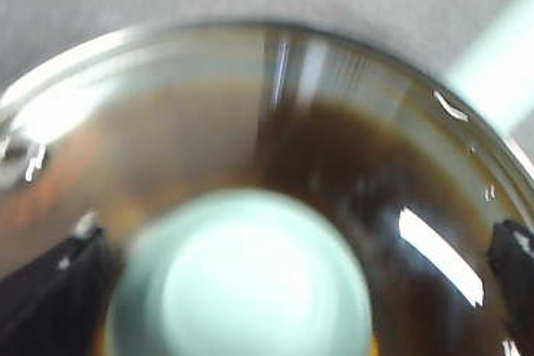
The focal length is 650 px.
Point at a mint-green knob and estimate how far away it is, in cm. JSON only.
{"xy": [240, 310], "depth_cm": 10.9}
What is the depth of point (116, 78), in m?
0.169
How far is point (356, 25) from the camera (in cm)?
34.8
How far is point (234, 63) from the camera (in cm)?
17.8
